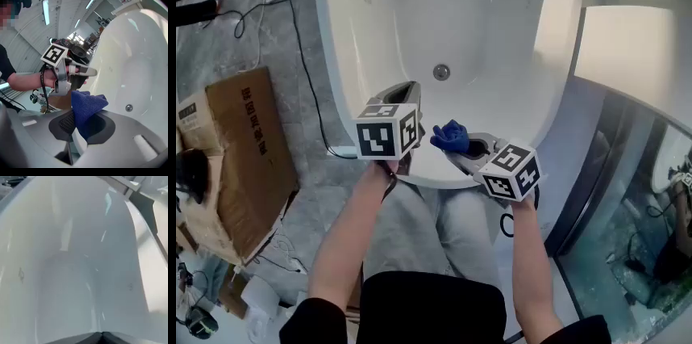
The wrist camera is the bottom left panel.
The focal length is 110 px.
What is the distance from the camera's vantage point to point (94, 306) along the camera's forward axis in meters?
0.638

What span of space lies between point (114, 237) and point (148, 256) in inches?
13.13

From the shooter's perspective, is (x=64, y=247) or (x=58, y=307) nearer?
(x=58, y=307)

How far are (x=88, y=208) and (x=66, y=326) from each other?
0.784 m

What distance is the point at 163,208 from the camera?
727mm

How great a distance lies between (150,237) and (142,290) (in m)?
0.294

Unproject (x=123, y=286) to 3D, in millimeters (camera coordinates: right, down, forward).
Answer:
(224, 148, 583)

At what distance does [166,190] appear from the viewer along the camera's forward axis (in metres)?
0.725

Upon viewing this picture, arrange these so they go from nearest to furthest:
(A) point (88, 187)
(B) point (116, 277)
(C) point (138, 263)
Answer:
(C) point (138, 263), (B) point (116, 277), (A) point (88, 187)

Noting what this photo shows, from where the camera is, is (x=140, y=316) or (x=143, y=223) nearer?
(x=140, y=316)

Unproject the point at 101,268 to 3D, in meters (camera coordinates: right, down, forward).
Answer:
(0.130, 0.060, 0.800)

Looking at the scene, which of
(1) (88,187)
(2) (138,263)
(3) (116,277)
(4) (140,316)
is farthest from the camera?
(1) (88,187)

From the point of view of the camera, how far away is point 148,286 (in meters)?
0.444

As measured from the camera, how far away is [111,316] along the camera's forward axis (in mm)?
560

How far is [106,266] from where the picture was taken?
768mm

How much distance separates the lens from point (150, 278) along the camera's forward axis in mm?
448

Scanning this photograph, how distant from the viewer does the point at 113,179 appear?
871 mm

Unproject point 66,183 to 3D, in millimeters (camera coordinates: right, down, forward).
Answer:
(-125, -493, 666)

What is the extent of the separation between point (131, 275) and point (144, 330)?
0.977ft

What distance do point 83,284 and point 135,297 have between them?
35.7 centimetres

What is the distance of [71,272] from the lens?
2.521ft

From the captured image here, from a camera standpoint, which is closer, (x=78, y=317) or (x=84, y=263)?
(x=78, y=317)

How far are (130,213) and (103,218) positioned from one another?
0.651 ft
